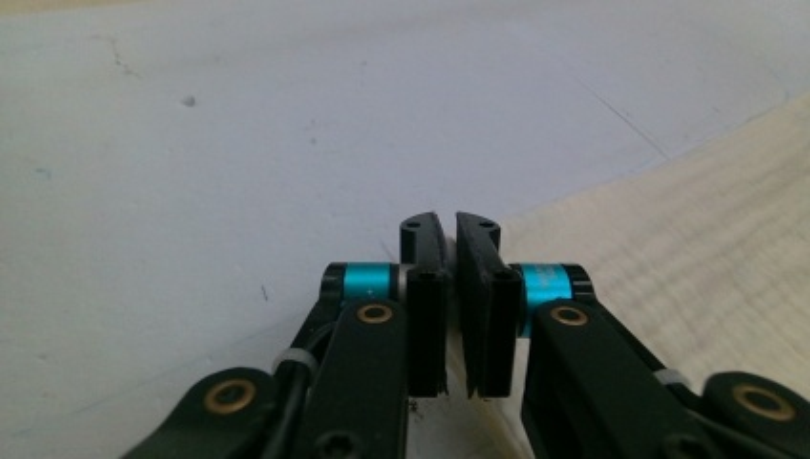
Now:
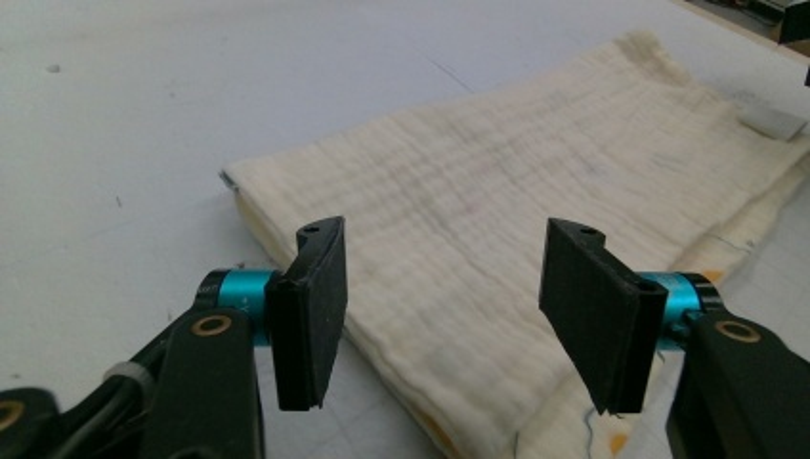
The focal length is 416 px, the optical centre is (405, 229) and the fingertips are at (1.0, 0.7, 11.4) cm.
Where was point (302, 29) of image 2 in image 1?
[447, 53]
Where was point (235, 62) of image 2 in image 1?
[378, 96]
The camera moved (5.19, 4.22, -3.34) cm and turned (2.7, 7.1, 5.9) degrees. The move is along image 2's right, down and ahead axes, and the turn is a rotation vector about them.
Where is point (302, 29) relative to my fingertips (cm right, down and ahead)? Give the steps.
Same point in image 1: (447, 53)
Lens distortion: small
With the camera's turn undone = (447, 53) rotated by (-2.7, -7.1, -5.9) degrees = (378, 75)
Parallax in x = 378 - 302 = 76 px
Pixels from centre = 378 - 405 = -27 px
Depth = (focal length * move right - pixels from centre * move ahead) / parallax = (416 * 5.19 - (-27) * (-3.34)) / 76 = (2159.04 - 90.18) / 76 = 2068.86 / 76 = 27.2 cm
Right of the camera = (x - centre x) * depth / focal length = (302 - 405) * 27.2 / 416 = -6.7 cm
Down from the camera = (y - centre y) * depth / focal length = (29 - 229) * 27.2 / 416 = -13.1 cm
From the fingertips = (right, down, depth) - fingertips = (-6.7, -13.1, 27.2) - (1.0, 0.7, 11.4) = (-7.7, -13.8, 15.8) cm
Between the fingers? no
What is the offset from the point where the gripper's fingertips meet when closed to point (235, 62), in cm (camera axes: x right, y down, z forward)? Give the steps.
Same point in image 1: (378, 96)
Lens distortion: small
With the camera's turn undone = (378, 96) rotated by (-2.7, -7.1, -5.9) degrees = (314, 121)
Parallax in x = 314 - 235 = 79 px
Pixels from centre = 314 - 405 = -91 px
Depth = (focal length * move right - pixels from centre * move ahead) / parallax = (416 * 5.19 - (-91) * (-3.34)) / 79 = (2159.04 - 303.94) / 79 = 1855.1 / 79 = 23.5 cm
Right of the camera = (x - centre x) * depth / focal length = (235 - 405) * 23.5 / 416 = -9.6 cm
Down from the camera = (y - centre y) * depth / focal length = (62 - 229) * 23.5 / 416 = -9.4 cm
From the fingertips = (right, down, depth) - fingertips = (-9.6, -9.4, 23.5) - (1.0, 0.7, 11.4) = (-10.6, -10.1, 12.1) cm
Between the fingers? no
